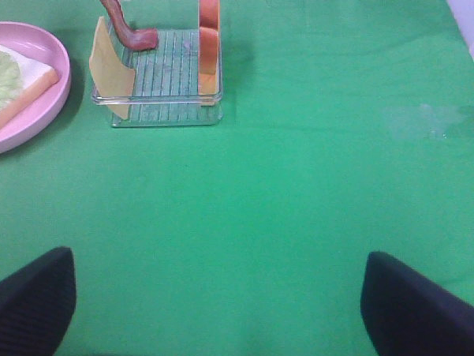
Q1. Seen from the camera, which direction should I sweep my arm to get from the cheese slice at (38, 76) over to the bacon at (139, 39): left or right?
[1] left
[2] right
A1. [2] right

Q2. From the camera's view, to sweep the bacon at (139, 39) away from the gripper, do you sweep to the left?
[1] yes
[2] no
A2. [1] yes

